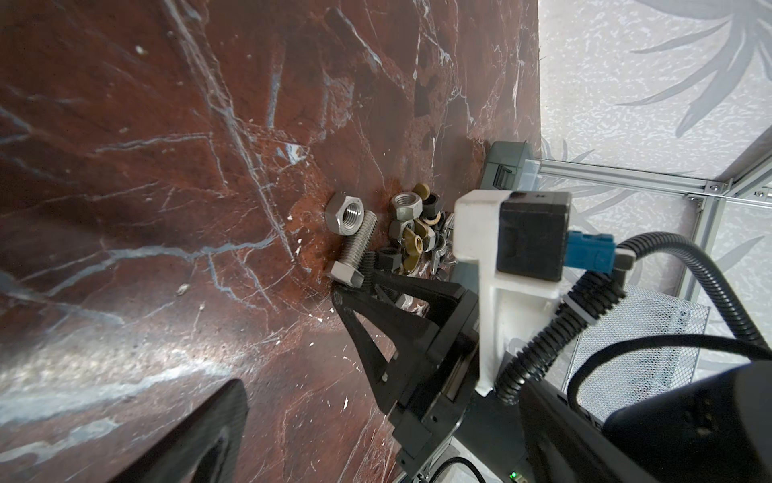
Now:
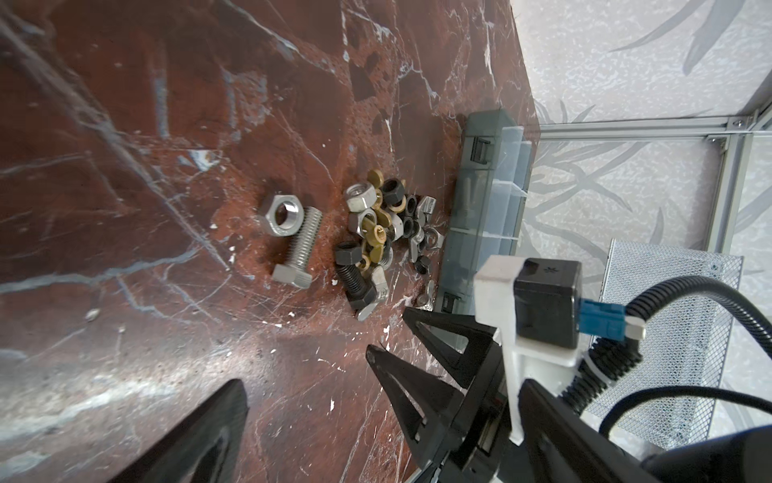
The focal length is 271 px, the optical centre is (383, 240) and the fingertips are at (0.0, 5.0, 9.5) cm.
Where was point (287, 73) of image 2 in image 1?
[370, 83]
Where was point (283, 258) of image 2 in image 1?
[337, 256]
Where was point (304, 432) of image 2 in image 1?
[320, 427]
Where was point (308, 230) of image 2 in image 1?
[364, 232]
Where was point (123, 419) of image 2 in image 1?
[186, 395]
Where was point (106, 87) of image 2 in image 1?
[236, 75]
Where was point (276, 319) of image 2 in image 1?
[319, 313]
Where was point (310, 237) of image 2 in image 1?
[365, 239]
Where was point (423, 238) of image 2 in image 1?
[445, 252]
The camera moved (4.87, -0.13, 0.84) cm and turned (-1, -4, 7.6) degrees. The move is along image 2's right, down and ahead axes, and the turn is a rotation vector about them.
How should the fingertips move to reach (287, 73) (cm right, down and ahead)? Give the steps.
Same point in image 1: (370, 83)
Lens distortion: small
Corrected for the turn = (370, 83) rotated by (1, 4, -7.6) degrees = (368, 79)
Parallax in x = 368 - 287 = 81 px
Pixels from centre = 368 - 383 = -15 px
Depth = (focal length * move right - pixels from centre * move ahead) / parallax = (271 * 4.87 - (-15) * 0.84) / 81 = (1319.77 - (-12.6)) / 81 = 1332.37 / 81 = 16.4 cm
Right of the camera: about -5.8 cm
Down from the camera: about -9.5 cm
Offset = (right, down, depth) - fingertips = (-5.8, -9.5, 16.4) - (0.0, 5.0, 9.5) = (-5.8, -14.5, 6.9) cm
Between the fingers? no
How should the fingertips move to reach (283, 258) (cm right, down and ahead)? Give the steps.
Same point in image 1: (337, 256)
Lens distortion: small
Corrected for the turn = (337, 256) rotated by (1, 4, -7.6) degrees = (358, 256)
Parallax in x = 358 - 283 = 75 px
Pixels from centre = 358 - 383 = -25 px
Depth = (focal length * move right - pixels from centre * move ahead) / parallax = (271 * 4.87 - (-25) * 0.84) / 75 = (1319.77 - (-21)) / 75 = 1340.77 / 75 = 17.9 cm
Right of the camera = (x - centre x) * depth / focal length = (283 - 383) * 17.9 / 271 = -6.6 cm
Down from the camera = (y - centre y) * depth / focal length = (258 - 240) * 17.9 / 271 = 1.2 cm
Offset = (right, down, depth) - fingertips = (-6.6, 1.2, 17.9) - (0.0, 5.0, 9.5) = (-6.6, -3.8, 8.4) cm
Between the fingers? no
